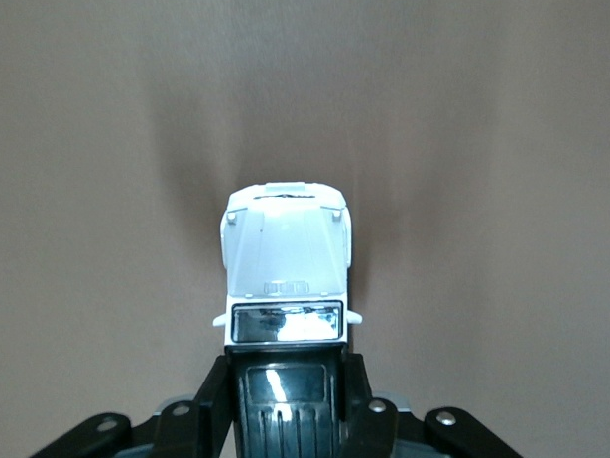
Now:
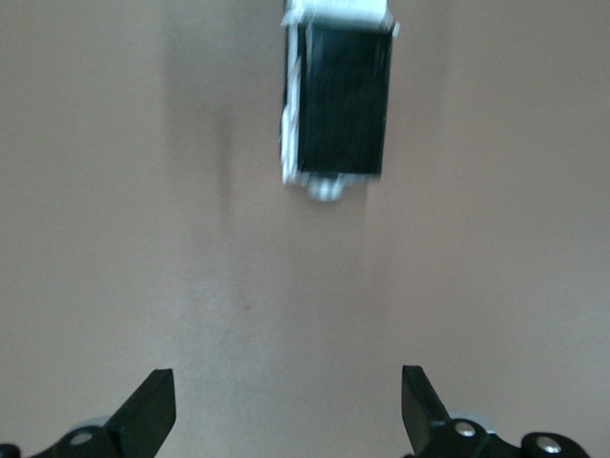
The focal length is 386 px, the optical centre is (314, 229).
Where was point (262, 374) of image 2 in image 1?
hidden
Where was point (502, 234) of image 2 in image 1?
[584, 236]
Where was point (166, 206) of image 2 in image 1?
[99, 225]
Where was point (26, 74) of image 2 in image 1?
out of view
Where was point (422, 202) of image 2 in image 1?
[456, 196]
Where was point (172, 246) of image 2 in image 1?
[114, 277]
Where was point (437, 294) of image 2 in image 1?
[488, 324]
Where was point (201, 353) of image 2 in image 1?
hidden
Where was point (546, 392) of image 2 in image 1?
out of view
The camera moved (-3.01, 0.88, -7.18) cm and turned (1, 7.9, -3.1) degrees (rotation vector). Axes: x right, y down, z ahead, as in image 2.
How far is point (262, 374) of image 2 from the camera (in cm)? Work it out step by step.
Same point in image 1: hidden, so can't triangulate
Depth by eye: about 26.7 cm
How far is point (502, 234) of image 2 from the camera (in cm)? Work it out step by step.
Same point in image 1: (584, 236)
Lens distortion: small
With the camera's turn undone = (584, 236) rotated by (-1, -7.9, 3.1) degrees = (511, 254)
Shift in y = 254 - 234 = 20 px
Pixels from centre = 254 - 229 = 25 px
Depth = (focal length * move down - pixels from centre * move ahead) / shift = (386 * 0.88 - 25 * (-7.18)) / 20 = (339.68 - (-179.5)) / 20 = 519.18 / 20 = 26.0 cm
